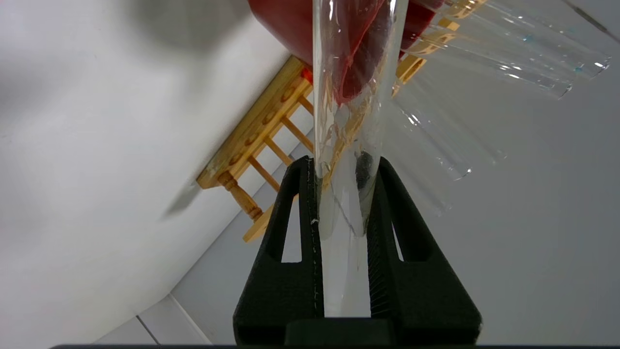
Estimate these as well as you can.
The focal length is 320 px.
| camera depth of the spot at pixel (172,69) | 18.9 centimetres |
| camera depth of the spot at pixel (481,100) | 42.7 centimetres |
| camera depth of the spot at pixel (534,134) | 41.2 centimetres |
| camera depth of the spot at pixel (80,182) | 20.3 centimetres |
